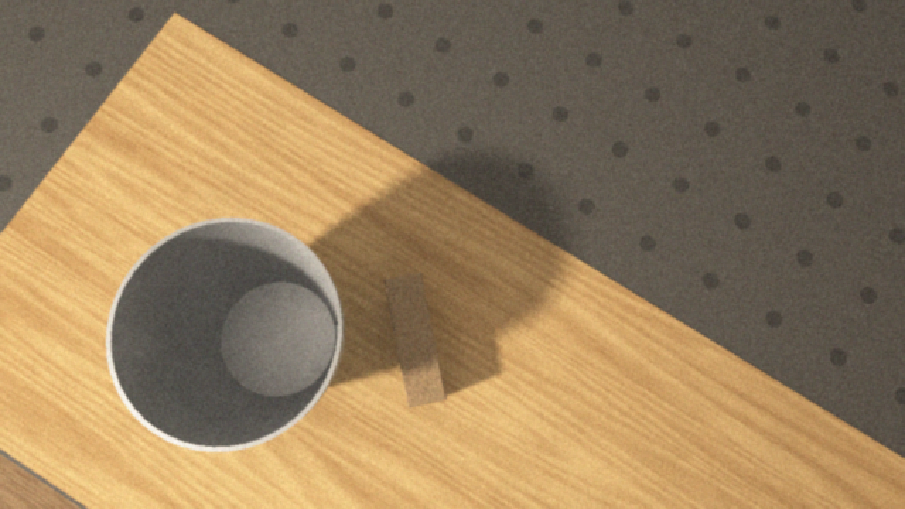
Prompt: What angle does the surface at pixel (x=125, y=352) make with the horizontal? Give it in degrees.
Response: 86

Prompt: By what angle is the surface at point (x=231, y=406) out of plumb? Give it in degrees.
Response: 12

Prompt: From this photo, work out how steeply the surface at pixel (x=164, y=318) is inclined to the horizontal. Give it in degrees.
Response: 81

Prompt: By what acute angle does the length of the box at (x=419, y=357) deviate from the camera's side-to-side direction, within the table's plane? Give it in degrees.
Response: 78

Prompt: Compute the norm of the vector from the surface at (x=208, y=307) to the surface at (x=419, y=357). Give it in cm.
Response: 11.5

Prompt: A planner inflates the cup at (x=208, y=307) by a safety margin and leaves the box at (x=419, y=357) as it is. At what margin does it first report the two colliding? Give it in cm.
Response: 2.5

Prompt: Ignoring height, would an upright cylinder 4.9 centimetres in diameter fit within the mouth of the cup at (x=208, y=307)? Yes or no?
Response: yes

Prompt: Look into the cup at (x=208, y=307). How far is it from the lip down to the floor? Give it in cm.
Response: 8.9

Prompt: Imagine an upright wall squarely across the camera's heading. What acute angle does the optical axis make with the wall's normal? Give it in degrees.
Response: 80

